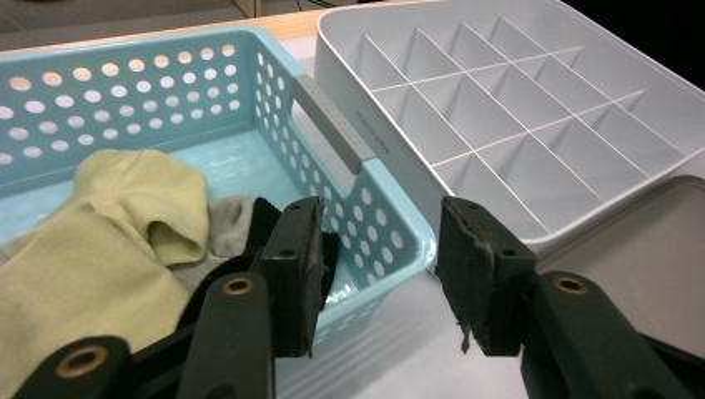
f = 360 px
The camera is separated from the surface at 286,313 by eight centimetres.
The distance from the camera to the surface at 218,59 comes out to twenty-six centimetres.
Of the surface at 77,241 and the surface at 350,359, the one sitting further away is the surface at 350,359.
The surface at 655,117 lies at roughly thirty-five centimetres from the camera.
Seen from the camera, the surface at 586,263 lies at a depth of twenty-eight centimetres.
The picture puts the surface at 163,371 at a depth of six centimetres.
